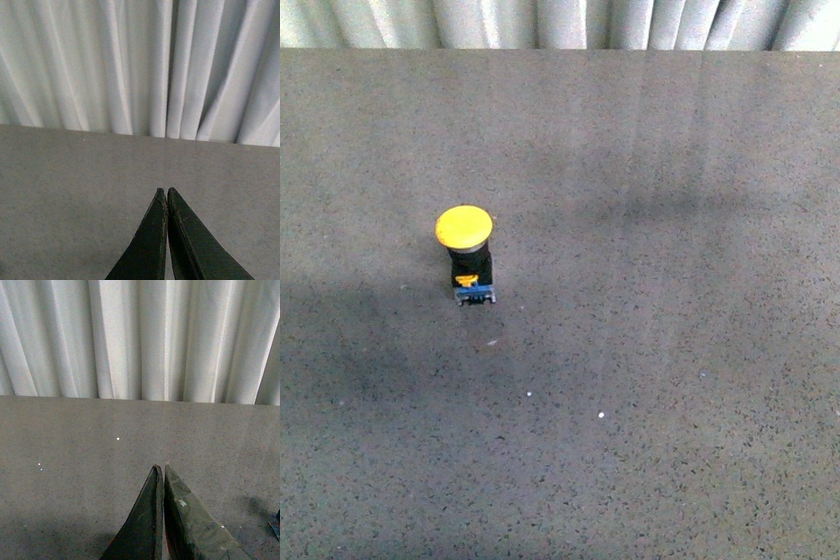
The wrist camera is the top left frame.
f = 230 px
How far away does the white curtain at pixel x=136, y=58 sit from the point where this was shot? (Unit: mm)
Somewhere near 493 mm.
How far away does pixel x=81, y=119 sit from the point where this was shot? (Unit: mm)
Somewhere near 614 mm.
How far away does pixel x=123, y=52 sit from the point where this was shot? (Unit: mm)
Somewhere near 481 mm.
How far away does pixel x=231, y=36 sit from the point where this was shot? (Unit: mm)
Somewhere near 409 mm.
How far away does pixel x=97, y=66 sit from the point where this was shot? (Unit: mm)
Somewhere near 525 mm.
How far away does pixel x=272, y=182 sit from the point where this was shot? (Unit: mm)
Somewhere near 441 mm.
